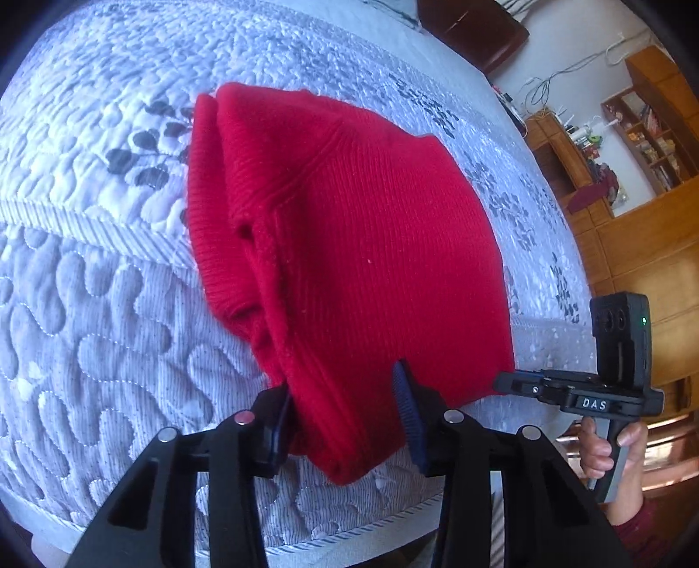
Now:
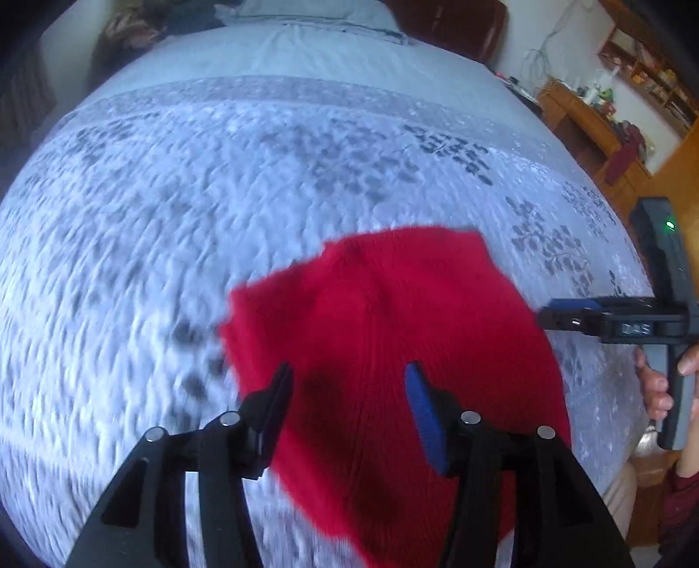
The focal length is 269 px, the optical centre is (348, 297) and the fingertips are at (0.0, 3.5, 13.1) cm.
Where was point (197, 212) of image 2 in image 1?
[200, 58]
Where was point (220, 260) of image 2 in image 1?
[209, 82]
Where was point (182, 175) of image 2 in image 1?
[196, 38]
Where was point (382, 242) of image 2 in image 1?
[348, 109]
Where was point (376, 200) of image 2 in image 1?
[348, 98]
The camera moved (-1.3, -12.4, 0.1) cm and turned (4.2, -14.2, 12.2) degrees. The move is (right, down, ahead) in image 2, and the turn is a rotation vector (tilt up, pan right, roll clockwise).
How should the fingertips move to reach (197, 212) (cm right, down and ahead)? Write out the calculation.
In image 1: (200, 58)
Lens distortion: too large to triangulate
Depth by eye: about 21.6 cm
Right of the camera: about -14.3 cm
Down from the camera: about -8.0 cm
From the fingertips = (right, down, depth) - fingertips = (-14.3, -8.0, 21.6) - (0.0, 3.5, 13.1) = (-14.3, -11.5, 8.5) cm
Would the fingertips close on that exact spot? no
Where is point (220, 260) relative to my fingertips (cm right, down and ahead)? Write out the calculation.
In image 1: (209, 82)
Lens distortion: too large to triangulate
Depth by eye: about 19.9 cm
Right of the camera: about -10.4 cm
Down from the camera: about -3.0 cm
From the fingertips = (right, down, depth) - fingertips = (-10.4, -3.0, 19.9) - (0.0, 3.5, 13.1) = (-10.4, -6.5, 6.8) cm
Would the fingertips close on that exact spot? no
